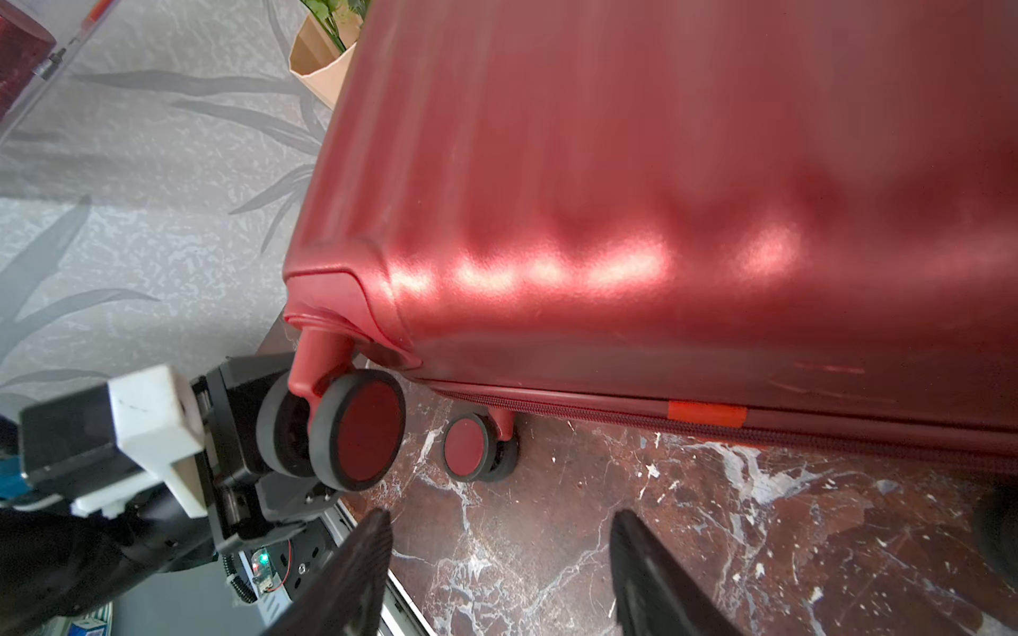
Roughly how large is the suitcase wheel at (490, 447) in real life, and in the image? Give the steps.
Real size ~ 6.9 cm
Edges: (442, 447), (518, 447)
Size in pixels = 518 - 442 = 76 px
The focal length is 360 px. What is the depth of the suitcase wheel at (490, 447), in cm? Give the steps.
Depth = focal length * real size / size in pixels = 360 * 6.9 / 76 = 32.7 cm
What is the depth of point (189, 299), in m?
0.569
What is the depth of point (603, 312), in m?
0.104
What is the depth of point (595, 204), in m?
0.102
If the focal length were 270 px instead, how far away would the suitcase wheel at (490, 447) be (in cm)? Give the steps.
Depth = focal length * real size / size in pixels = 270 * 6.9 / 76 = 24.5 cm
